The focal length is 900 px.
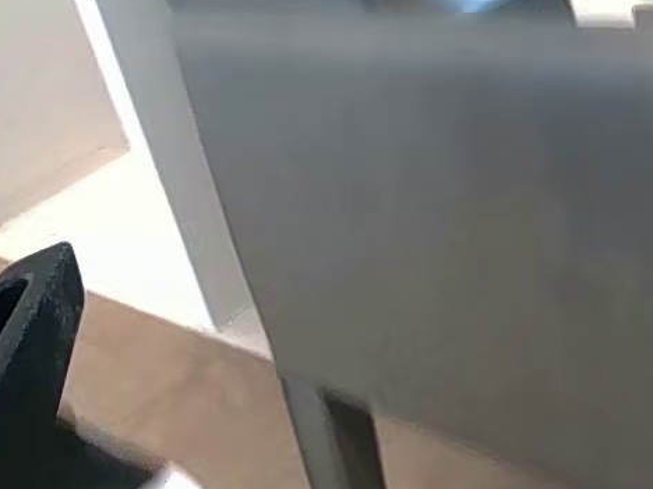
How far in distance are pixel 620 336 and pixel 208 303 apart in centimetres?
138.2

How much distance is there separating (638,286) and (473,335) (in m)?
0.11

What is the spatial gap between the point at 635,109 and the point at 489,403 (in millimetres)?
200

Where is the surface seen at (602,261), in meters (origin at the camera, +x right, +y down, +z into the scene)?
(0.115, 0.007, 0.369)

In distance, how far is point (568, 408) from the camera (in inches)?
16.91

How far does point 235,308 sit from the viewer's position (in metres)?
1.78

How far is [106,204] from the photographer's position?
2503 mm

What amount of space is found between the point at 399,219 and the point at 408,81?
0.08 m

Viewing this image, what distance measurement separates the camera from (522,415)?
0.46 m

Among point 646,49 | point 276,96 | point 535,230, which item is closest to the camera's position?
point 646,49

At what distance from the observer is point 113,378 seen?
172.3 centimetres

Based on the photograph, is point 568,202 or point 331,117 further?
point 331,117

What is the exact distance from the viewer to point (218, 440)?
57.50 inches

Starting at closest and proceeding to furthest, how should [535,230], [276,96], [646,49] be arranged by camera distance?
[646,49], [535,230], [276,96]

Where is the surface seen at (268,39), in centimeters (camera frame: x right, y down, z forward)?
(-2.8, -10.2, 46.0)

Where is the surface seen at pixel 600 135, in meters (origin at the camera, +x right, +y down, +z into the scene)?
(0.105, -0.041, 0.342)

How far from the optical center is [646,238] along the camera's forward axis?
34.8cm

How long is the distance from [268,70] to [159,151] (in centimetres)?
116.8

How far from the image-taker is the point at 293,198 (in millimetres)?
506

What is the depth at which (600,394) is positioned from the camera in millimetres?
409

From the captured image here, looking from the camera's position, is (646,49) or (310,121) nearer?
(646,49)

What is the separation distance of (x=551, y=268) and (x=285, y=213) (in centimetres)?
18.0
